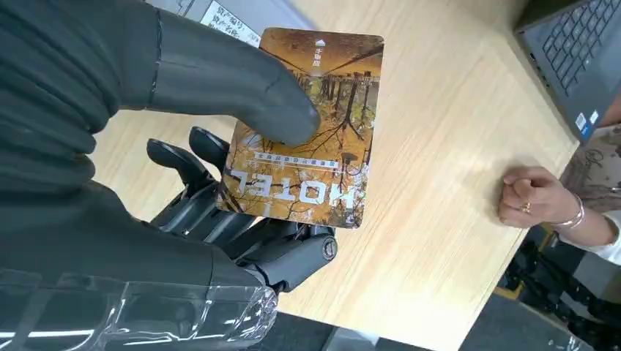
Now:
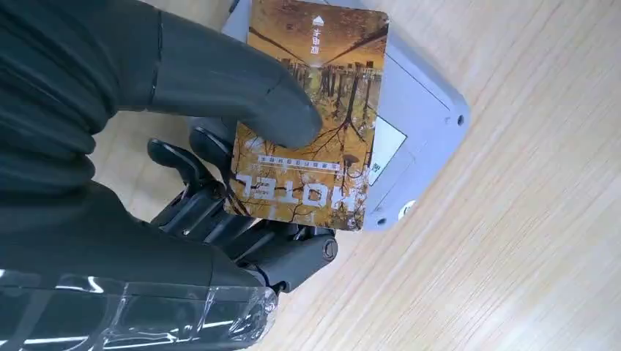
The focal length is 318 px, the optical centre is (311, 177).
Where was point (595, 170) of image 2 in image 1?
[419, 106]
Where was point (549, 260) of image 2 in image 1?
[404, 174]
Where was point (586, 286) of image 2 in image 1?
[431, 195]
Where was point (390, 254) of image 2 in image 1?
hidden
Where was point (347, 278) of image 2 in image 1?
hidden
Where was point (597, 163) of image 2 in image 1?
[420, 100]
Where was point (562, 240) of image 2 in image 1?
[409, 158]
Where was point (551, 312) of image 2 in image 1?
[412, 217]
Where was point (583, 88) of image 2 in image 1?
[401, 48]
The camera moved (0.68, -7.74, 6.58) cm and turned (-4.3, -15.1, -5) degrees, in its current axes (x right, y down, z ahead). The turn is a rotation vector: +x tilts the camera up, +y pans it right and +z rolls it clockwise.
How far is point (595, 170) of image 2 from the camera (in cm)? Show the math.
Same point in image 1: (419, 106)
Lens distortion: small
Without the rotation = (419, 106) rotated by (4.3, 15.1, 5) degrees = (536, 83)
Parallax in y = 83 - 170 = -87 px
Pixels from centre = 83 - 177 = -94 px
Depth = (focal length * move down - pixels from centre * move ahead) / parallax = (318 * (-7.74) - (-94) * 6.58) / (-87) = (-2461.32 - (-618.52)) / (-87) = -1842.8 / (-87) = 21.2 cm
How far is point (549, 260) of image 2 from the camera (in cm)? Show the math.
Same point in image 1: (404, 174)
Lens distortion: small
Without the rotation = (404, 174) rotated by (4.3, 15.1, 5) degrees = (506, 161)
Parallax in y = 161 - 260 = -99 px
Pixels from centre = 161 - 177 = -16 px
Depth = (focal length * move down - pixels from centre * move ahead) / parallax = (318 * (-7.74) - (-16) * 6.58) / (-99) = (-2461.32 - (-105.28)) / (-99) = -2356.04 / (-99) = 23.8 cm
